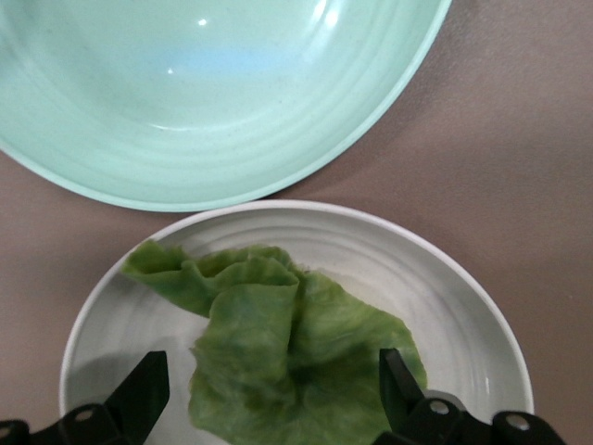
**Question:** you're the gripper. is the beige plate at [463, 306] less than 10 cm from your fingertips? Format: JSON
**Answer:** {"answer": true}

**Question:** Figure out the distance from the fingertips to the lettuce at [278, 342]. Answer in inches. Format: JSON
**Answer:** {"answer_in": 1.0}

